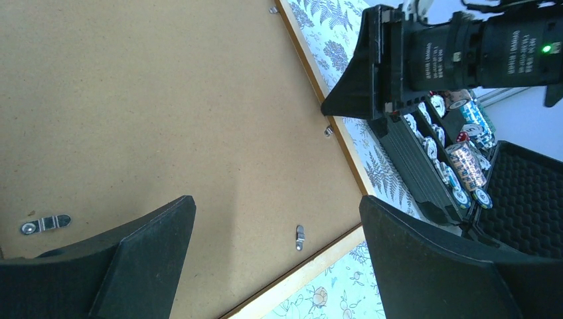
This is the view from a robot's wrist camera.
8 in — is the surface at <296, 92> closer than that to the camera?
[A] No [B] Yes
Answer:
A
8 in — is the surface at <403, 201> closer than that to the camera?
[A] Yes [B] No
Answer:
B
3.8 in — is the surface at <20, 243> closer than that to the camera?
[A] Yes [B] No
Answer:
B
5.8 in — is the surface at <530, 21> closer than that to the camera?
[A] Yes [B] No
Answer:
B
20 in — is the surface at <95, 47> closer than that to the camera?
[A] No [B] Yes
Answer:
B
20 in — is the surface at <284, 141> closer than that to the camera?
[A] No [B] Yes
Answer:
B
